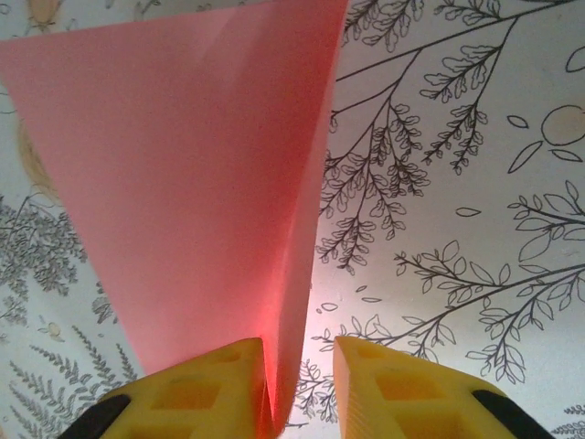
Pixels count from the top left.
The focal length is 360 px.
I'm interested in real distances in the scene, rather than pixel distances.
(1) Please determine how far apart point (459, 290) and point (370, 330) are. Reply in plain English.
Solution: I get 0.030 metres.
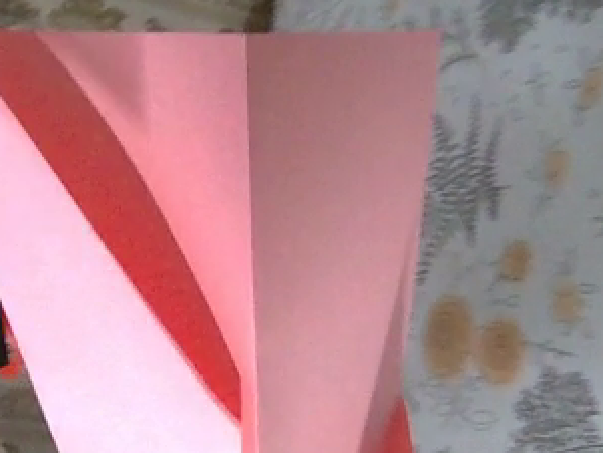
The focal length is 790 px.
(2) Please determine how far apart point (286, 232) and point (53, 115) are. Reply in plain English.
Solution: I get 0.046 metres.
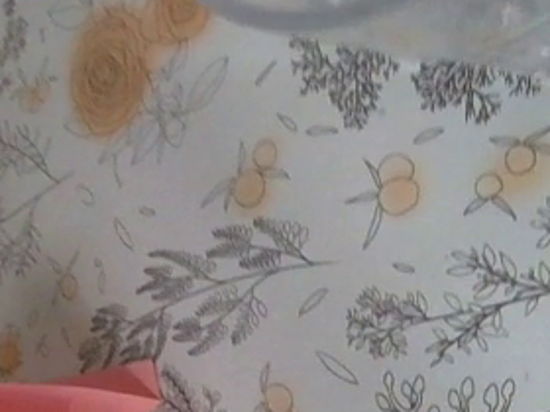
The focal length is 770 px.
(3) Please determine how far apart point (448, 161) and point (519, 387) are. Reply in plain English.
Solution: I get 0.054 metres.
